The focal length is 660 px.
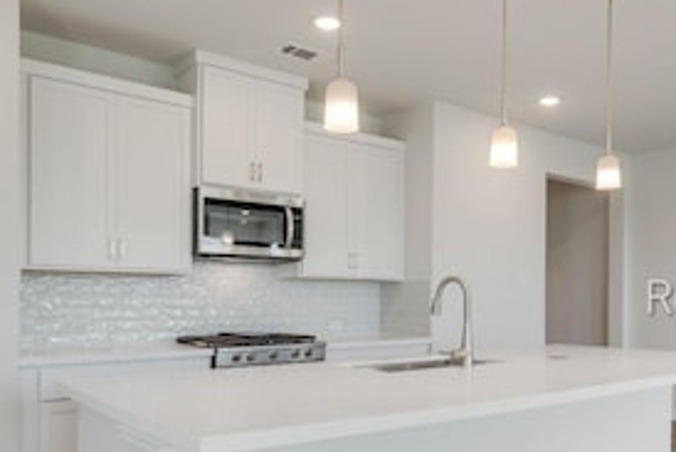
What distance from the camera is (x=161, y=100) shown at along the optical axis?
414 cm

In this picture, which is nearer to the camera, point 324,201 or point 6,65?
point 6,65

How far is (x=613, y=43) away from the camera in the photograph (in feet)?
12.6

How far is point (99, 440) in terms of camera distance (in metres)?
2.00

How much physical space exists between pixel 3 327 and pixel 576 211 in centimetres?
606

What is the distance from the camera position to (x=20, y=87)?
368cm

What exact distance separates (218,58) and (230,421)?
325 centimetres

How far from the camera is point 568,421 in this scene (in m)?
2.53

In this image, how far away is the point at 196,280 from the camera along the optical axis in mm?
4491

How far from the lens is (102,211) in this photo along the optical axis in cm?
389

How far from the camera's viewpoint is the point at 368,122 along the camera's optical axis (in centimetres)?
553

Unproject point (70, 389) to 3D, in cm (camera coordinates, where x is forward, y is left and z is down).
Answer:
(204, 79, 50)

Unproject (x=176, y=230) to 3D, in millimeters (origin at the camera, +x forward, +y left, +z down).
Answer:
(4134, 952, 59)

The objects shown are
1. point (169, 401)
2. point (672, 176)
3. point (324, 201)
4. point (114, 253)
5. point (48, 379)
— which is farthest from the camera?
point (672, 176)

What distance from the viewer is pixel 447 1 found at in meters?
3.43

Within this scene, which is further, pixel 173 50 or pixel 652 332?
pixel 652 332

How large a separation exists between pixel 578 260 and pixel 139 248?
5152mm

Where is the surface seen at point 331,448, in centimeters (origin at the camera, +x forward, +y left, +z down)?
(187, 1, 66)

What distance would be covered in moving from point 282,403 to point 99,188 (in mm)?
2591

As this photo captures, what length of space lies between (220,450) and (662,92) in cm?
450

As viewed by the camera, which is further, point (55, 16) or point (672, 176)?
point (672, 176)

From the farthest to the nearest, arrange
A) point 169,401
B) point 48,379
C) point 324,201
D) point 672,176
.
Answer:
point 672,176 > point 324,201 > point 48,379 > point 169,401

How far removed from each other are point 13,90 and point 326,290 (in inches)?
99.6
